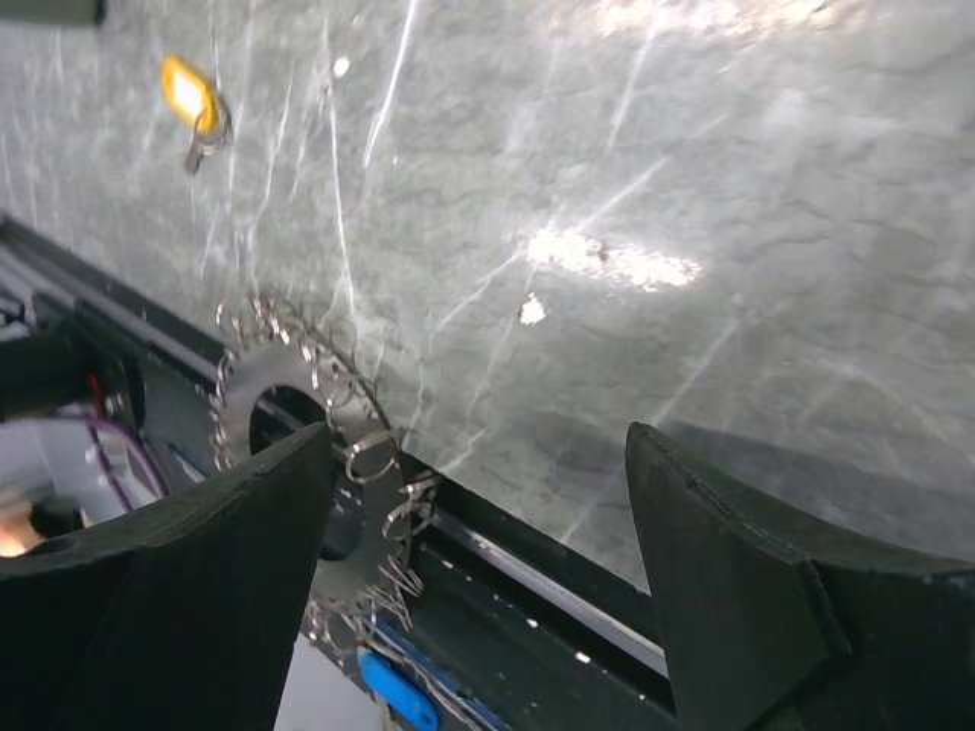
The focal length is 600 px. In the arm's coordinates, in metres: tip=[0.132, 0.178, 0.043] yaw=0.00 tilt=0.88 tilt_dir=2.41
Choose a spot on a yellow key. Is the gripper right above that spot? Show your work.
Yellow key: at (191, 95)
Spot straight below the gripper: (562, 396)
Gap right in the image ≈ -0.197 m
Gap up in the image ≈ 0.092 m
Image right, in the arm's axes = (cos(yaw), sin(yaw)) = (cos(0.00), sin(0.00)) = (1.000, 0.000)
Image up, in the arm's axes = (-sin(yaw), cos(yaw)) = (0.000, 1.000)
Move = gap right × image right + gap up × image up = -0.197 × (1.000, 0.000) + 0.092 × (0.000, 1.000) = (-0.197, 0.092) m
New position = tip + move = (0.132, 0.178) + (-0.197, 0.092) = (-0.065, 0.270) m
Distance to move = √((-0.197)² + 0.092²) = 0.217 m
Lined up (within 0.02 m)? 0.217 ≥ 0.02, so no
